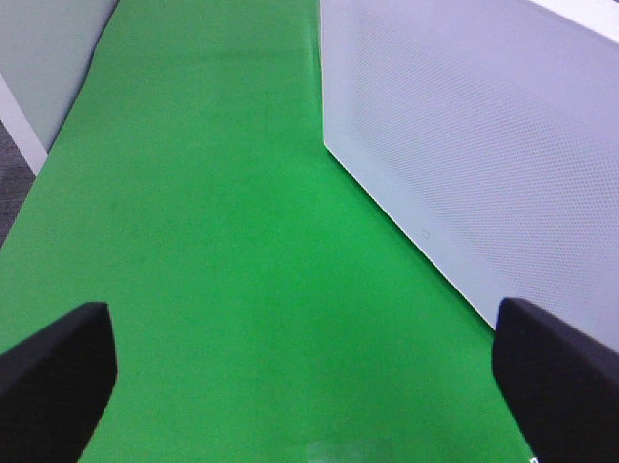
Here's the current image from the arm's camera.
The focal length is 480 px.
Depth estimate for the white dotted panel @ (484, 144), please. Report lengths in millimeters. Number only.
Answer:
317
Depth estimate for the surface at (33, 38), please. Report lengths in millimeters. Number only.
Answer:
594
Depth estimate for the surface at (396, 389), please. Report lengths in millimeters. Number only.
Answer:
375
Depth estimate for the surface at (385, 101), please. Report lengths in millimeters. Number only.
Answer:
404
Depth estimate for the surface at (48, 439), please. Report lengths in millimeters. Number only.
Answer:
94
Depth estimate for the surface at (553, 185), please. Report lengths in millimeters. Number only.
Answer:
280
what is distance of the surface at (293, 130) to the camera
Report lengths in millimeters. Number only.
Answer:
596
